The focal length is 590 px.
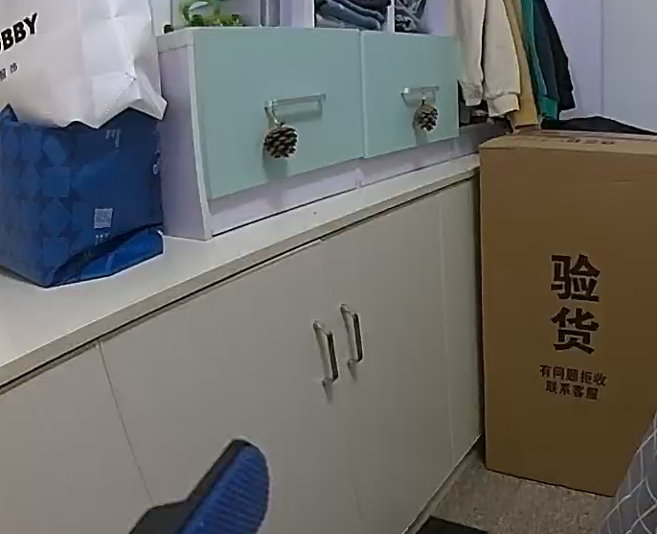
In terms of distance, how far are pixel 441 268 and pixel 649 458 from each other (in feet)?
2.41

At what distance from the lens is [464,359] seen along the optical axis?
131.2 cm

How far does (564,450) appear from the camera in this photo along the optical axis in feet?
4.16

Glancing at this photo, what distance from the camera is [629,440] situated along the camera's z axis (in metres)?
1.17

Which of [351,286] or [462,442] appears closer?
[351,286]

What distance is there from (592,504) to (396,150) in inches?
36.72

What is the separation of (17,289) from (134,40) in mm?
348

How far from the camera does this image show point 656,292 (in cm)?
104.6

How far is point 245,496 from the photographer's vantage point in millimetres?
111

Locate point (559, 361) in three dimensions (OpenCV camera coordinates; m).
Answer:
(0.505, 0.212, 1.216)

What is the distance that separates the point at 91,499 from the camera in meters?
0.57

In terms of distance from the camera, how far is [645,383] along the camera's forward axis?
1.11 m

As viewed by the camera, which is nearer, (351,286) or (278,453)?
(278,453)

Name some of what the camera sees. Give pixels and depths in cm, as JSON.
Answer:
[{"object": "long white cabinet", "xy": [265, 365], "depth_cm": 79.1}, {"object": "white paper bag", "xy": [55, 10], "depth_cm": 64.5}, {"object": "tall cardboard box", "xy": [582, 308], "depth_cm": 115.0}, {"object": "blue bag", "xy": [65, 203], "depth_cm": 69.5}]

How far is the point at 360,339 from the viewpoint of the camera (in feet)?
3.04

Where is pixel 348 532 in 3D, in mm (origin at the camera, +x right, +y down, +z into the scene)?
(14, 472, 988)

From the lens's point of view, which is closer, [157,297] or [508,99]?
[157,297]

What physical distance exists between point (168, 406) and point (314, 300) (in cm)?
29.0
